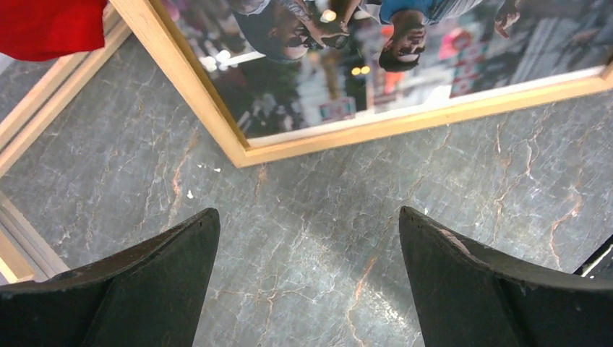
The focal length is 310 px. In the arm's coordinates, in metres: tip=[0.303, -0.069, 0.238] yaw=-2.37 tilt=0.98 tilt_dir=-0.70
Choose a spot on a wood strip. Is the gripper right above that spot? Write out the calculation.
Wood strip: at (98, 57)
Where the gripper would land: (335, 206)
Offset right in the picture ≈ -0.306 m
Offset up in the picture ≈ 0.194 m
Picture right, in the arm's axes = (cos(yaw), sin(yaw)) = (cos(-2.37), sin(-2.37)) = (-0.717, -0.697)
Picture up, in the arm's axes = (-sin(yaw), cos(yaw)) = (0.697, -0.717)
Move = offset right · picture right + offset up · picture up = -0.306 · (-0.717, -0.697) + 0.194 · (0.697, -0.717) = (0.355, 0.074) m
Target = tip + move = (0.303, -0.069) + (0.355, 0.074) = (0.658, 0.005) m
Length of the move = √(0.355² + 0.074²) = 0.363 m
Lined up (within 0.02 m)? 0.363 ≥ 0.02, so no
